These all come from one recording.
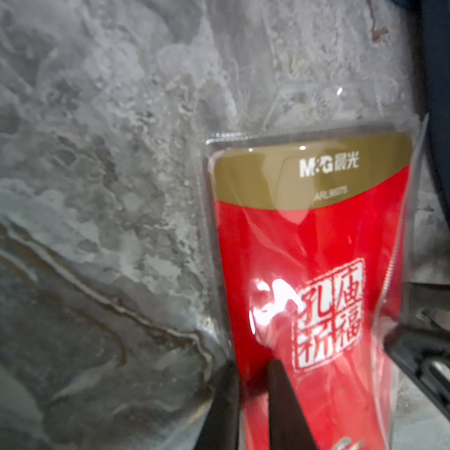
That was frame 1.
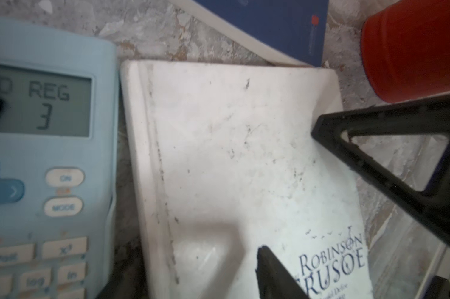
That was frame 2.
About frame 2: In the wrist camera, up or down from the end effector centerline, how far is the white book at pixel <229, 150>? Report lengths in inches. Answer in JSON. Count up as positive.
{"up_in": 1.5}
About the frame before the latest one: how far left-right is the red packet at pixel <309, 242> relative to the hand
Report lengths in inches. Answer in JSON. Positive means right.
{"right_in": 0.8}
